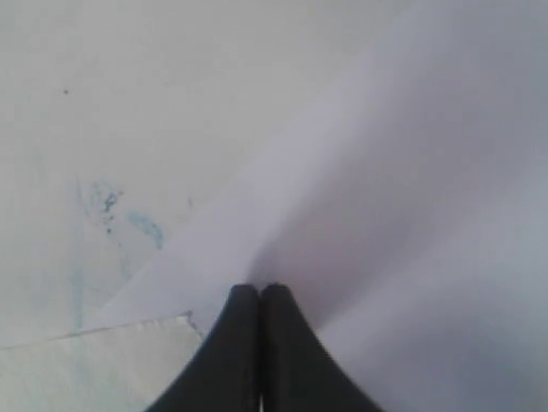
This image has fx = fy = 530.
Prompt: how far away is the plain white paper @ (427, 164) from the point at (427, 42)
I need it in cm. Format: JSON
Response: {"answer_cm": 2.8}

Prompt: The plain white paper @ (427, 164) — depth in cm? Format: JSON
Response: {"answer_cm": 12.5}

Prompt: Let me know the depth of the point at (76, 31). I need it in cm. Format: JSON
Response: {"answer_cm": 10.9}

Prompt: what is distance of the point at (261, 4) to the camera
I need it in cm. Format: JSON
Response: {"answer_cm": 11.4}

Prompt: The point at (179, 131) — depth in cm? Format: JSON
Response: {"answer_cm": 11.5}

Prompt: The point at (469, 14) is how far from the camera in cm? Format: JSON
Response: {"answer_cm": 12.1}

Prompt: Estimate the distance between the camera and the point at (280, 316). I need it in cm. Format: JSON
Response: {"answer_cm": 10.0}

